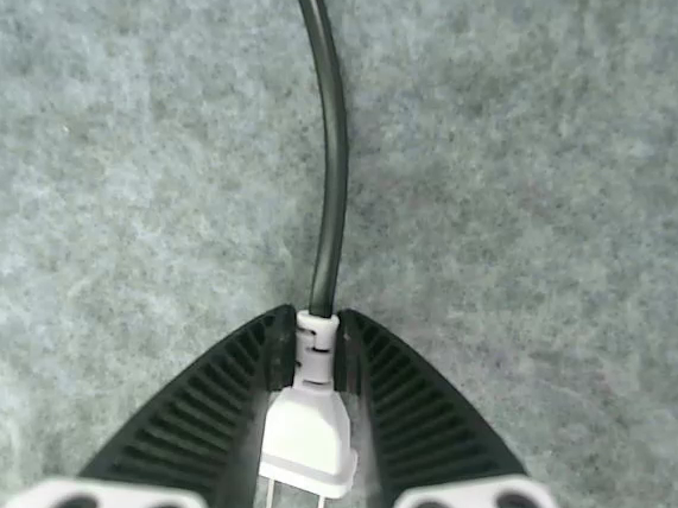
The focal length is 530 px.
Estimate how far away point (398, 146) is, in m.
0.117
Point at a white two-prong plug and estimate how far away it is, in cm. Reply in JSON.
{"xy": [309, 455], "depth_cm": 12.1}
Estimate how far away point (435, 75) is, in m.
0.114
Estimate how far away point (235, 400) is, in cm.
9.2
